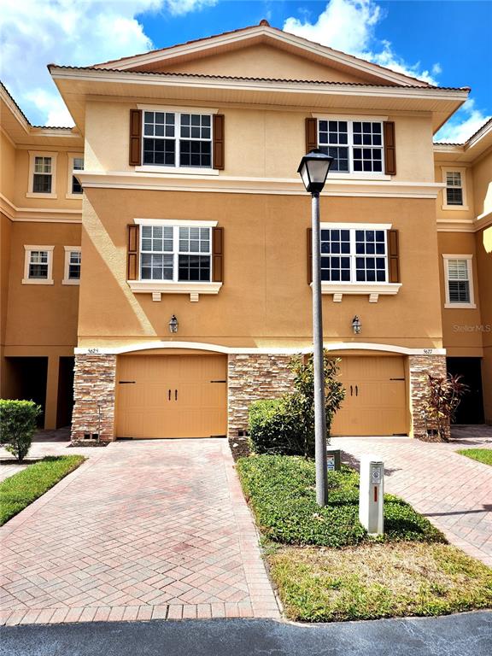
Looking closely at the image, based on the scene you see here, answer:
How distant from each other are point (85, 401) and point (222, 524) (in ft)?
25.1

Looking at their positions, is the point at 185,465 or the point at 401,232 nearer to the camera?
the point at 185,465

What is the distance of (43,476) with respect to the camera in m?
8.60

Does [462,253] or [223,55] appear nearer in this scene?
[223,55]

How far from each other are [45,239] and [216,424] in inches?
356

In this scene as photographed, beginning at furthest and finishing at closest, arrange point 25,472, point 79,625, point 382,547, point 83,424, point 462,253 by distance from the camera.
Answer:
point 462,253, point 83,424, point 25,472, point 382,547, point 79,625

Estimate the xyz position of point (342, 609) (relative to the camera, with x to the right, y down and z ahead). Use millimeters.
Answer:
(844, 2451, 4055)

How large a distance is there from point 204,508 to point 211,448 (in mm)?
4946

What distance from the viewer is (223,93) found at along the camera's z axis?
13.6 m

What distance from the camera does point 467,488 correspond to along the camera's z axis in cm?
826

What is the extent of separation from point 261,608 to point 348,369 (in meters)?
10.2

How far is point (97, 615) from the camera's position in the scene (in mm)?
4023

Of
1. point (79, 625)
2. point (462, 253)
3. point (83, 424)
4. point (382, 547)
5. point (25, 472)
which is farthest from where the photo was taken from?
point (462, 253)

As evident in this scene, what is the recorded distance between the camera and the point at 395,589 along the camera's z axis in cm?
439

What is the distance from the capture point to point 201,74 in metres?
13.7

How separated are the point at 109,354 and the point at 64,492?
5524 millimetres

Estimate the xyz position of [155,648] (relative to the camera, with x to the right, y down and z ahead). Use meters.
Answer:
(-0.69, 2.46, 3.57)

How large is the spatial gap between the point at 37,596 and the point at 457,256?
17.0 meters

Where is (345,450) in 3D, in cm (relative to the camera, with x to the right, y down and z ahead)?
(250, 308, 1171)

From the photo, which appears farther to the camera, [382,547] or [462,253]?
[462,253]

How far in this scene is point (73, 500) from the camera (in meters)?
7.37

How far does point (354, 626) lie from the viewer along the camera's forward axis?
3.89 m

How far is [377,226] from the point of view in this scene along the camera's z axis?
45.7 ft
